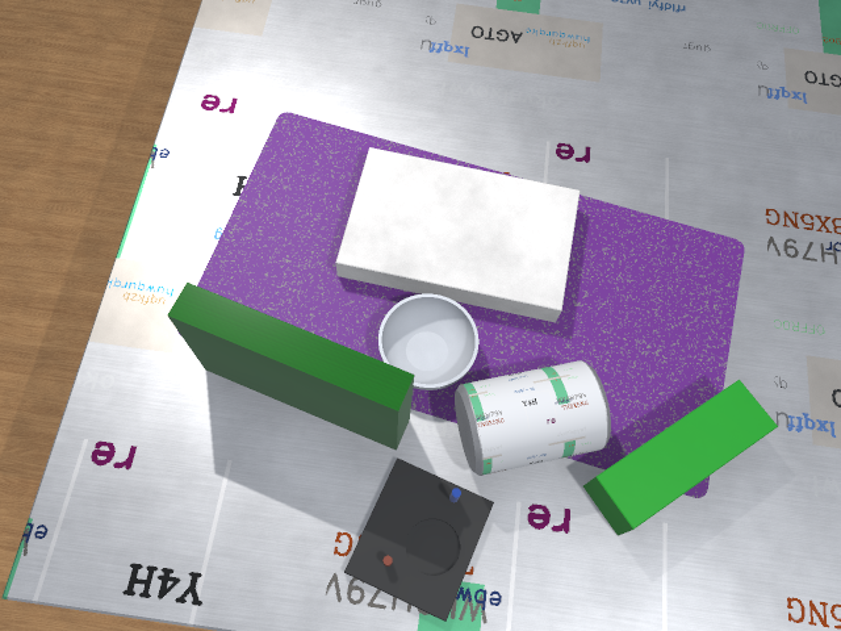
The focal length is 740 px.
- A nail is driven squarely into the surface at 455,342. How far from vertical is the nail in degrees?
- 32°
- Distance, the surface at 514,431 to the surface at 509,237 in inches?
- 8 in
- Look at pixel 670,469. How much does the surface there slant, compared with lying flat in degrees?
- 0°
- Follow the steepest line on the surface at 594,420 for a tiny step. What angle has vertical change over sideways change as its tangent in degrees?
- 32°
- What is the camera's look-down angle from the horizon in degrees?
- 67°
